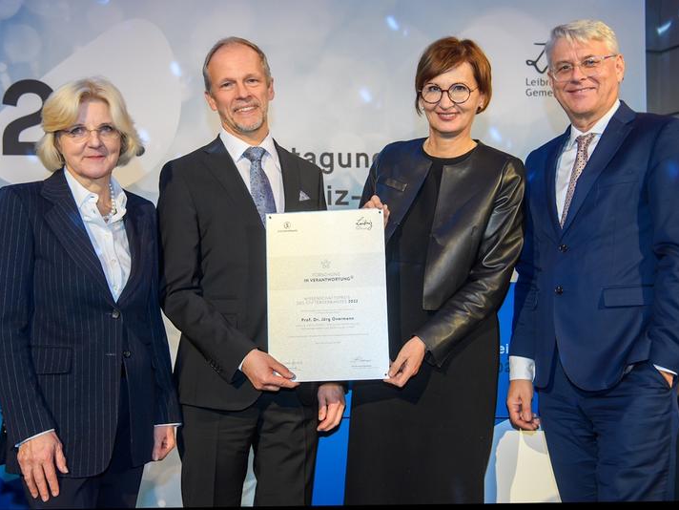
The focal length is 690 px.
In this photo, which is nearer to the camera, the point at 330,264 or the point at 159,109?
the point at 330,264

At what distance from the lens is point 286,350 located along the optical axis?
8.13ft

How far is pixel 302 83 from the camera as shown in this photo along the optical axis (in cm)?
360

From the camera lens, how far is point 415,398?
8.19ft

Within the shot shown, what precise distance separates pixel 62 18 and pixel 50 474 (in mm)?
2414

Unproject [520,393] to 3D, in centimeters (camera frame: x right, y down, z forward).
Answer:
(69, 52, 263)

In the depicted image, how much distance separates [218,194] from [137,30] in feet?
5.08

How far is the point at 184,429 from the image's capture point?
8.17 ft

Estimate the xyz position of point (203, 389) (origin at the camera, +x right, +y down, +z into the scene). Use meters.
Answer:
(-0.48, 0.47, 2.45)

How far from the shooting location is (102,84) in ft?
7.69

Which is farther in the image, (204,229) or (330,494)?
(330,494)

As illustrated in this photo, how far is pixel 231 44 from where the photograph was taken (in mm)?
2629

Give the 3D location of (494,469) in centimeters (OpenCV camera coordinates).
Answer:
(76, 105, 339)

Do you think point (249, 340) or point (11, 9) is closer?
point (249, 340)

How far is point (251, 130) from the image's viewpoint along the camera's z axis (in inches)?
102

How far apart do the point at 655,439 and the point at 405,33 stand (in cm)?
228

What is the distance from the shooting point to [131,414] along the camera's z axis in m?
2.27

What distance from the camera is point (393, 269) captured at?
2578mm

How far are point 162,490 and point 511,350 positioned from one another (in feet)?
6.73

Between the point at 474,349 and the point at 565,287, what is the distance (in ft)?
1.29

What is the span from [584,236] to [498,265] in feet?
1.04
